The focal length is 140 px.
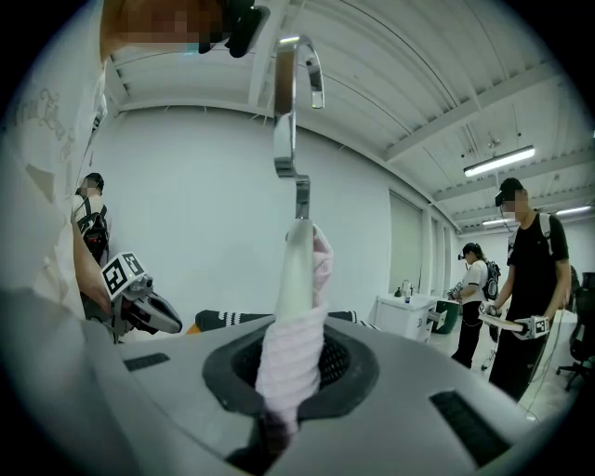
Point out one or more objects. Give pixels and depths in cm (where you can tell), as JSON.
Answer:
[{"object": "metal hook", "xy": [291, 92]}, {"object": "white cabinet", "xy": [404, 315], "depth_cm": 130.9}]

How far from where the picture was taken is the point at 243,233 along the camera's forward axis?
1.215m

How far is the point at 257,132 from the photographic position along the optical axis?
132.0cm

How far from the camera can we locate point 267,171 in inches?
52.65

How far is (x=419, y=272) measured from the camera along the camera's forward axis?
8.126ft

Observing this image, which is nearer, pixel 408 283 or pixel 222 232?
pixel 222 232

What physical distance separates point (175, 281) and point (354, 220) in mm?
1989

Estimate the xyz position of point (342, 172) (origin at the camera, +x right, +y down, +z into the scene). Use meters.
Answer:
(0.595, -0.898, 1.664)

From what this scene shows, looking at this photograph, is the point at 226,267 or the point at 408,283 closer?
the point at 226,267

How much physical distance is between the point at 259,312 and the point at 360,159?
235.8 centimetres

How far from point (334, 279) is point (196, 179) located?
1.727 metres

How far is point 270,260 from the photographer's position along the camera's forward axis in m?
1.277

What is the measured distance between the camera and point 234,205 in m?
1.207

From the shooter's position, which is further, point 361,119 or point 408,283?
point 408,283

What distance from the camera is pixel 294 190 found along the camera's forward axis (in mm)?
1420

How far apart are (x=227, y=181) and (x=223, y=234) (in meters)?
0.509

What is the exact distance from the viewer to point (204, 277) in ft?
3.494

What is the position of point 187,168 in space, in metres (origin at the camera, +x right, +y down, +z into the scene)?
(-1.045, -0.699, 1.054)
